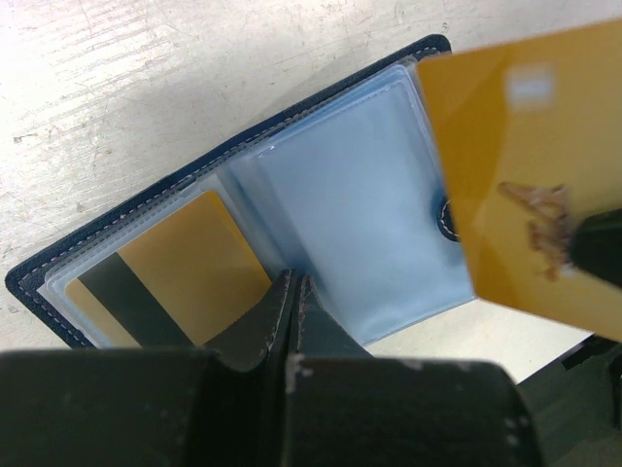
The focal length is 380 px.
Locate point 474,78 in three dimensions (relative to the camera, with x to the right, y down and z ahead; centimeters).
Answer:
(3.6, -3.5, 8.3)

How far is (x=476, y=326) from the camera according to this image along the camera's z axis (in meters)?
0.203

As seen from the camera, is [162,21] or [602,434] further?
[602,434]

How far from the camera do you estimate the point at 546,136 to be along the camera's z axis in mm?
81

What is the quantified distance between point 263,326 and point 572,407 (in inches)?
11.04

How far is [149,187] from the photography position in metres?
0.125

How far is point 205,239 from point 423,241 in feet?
0.264

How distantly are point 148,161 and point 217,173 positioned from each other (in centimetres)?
2.2

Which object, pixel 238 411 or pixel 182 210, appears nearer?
pixel 238 411

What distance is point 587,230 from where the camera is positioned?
0.274 ft

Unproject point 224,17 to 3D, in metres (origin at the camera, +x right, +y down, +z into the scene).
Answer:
(-0.026, -0.069, 0.119)

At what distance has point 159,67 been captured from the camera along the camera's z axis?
0.117 meters

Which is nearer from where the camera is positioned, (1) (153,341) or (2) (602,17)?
(1) (153,341)

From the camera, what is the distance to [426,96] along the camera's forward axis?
94 mm

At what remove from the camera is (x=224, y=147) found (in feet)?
0.425

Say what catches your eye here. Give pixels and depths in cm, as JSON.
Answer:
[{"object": "card holder", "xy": [340, 195], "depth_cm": 13.5}]

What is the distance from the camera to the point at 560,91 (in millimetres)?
74
